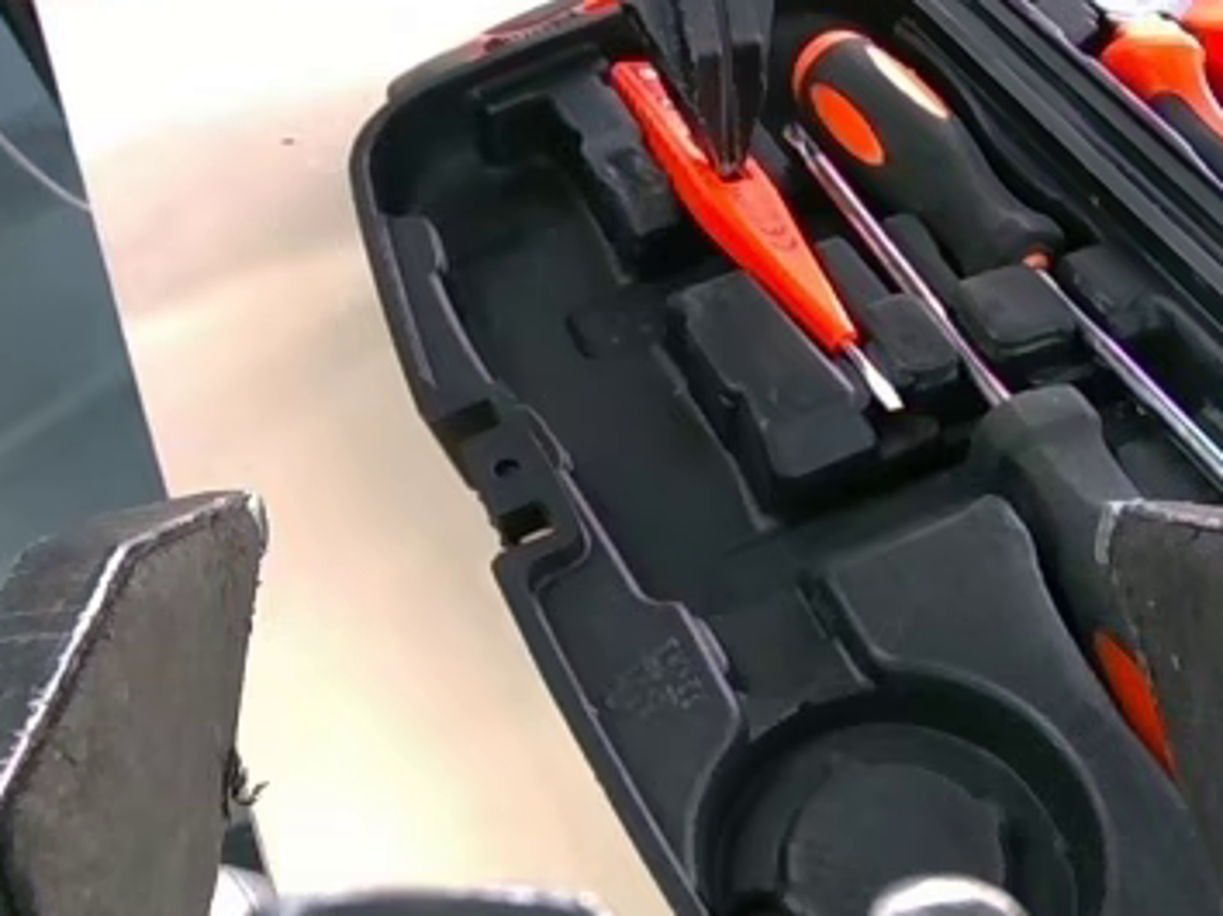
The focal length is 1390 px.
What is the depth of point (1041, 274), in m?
0.256
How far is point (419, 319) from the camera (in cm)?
25.4
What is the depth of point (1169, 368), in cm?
24.4
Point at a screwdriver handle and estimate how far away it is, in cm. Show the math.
Location: (875, 115)
Opposite edges: (875, 198), (959, 122)
Size in pixels = √((959 - 875)² + (198 - 122)²) = 113 px
Physical size ≈ 2.2 cm
Depth = focal length · physical size / size in pixels = 1390 · 2.2 / 113 = 27.1 cm
